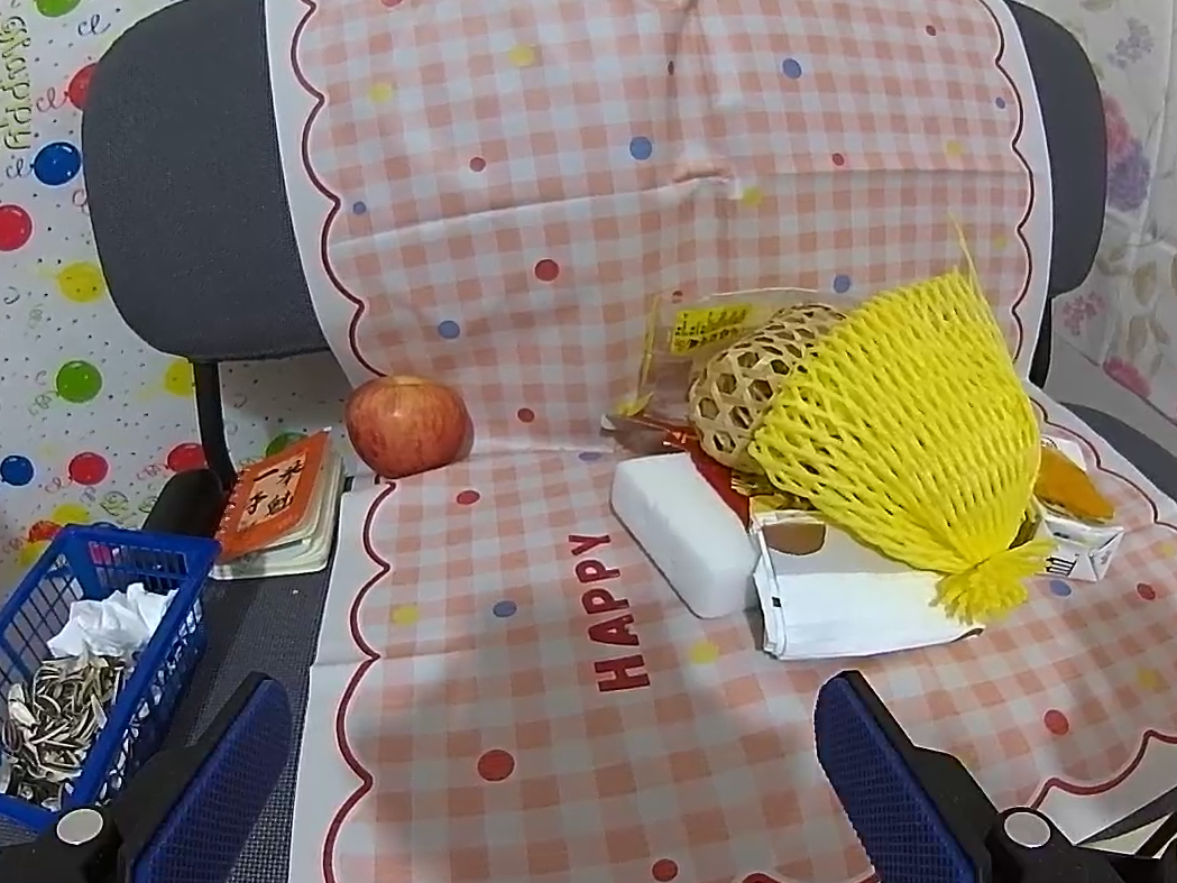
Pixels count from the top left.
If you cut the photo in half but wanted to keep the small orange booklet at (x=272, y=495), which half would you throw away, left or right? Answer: Right.
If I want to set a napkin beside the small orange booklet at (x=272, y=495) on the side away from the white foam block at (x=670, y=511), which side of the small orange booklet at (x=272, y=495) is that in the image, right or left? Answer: Left.
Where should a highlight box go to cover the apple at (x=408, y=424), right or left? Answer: Left.
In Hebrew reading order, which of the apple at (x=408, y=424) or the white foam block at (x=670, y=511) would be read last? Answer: The apple.
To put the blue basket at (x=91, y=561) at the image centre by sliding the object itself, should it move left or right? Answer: Right.
